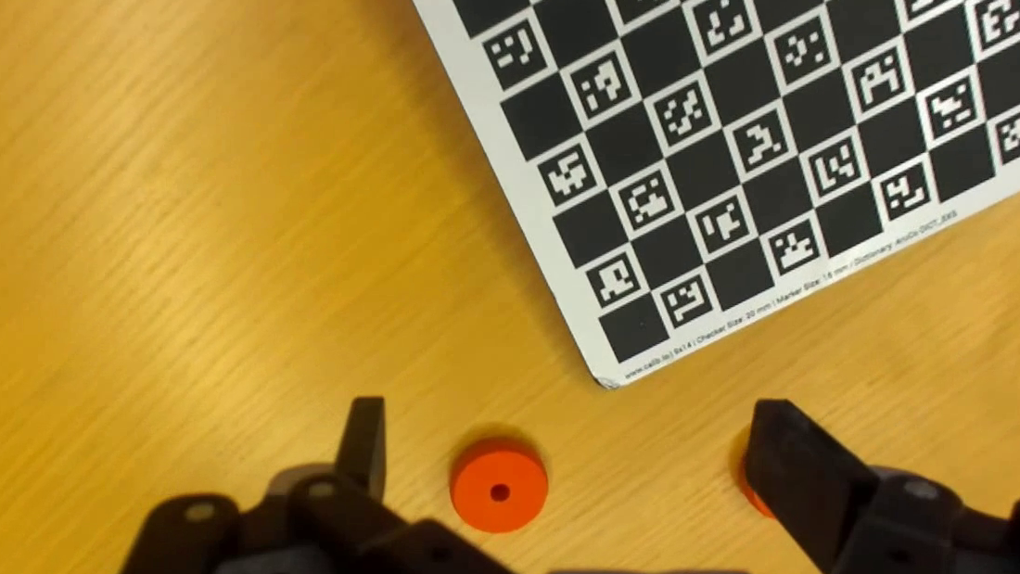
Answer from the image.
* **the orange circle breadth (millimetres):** 37
